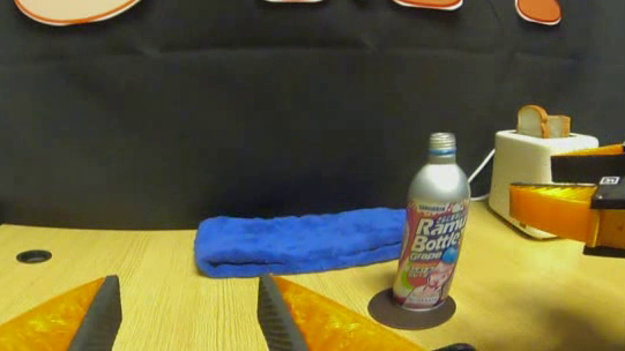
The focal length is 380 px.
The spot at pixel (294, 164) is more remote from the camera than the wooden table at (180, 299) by 21.9 centimetres.
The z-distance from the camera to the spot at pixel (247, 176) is 59.3 centimetres.
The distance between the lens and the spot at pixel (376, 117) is 60.3 centimetres.
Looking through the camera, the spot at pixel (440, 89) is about 60.7 centimetres away.
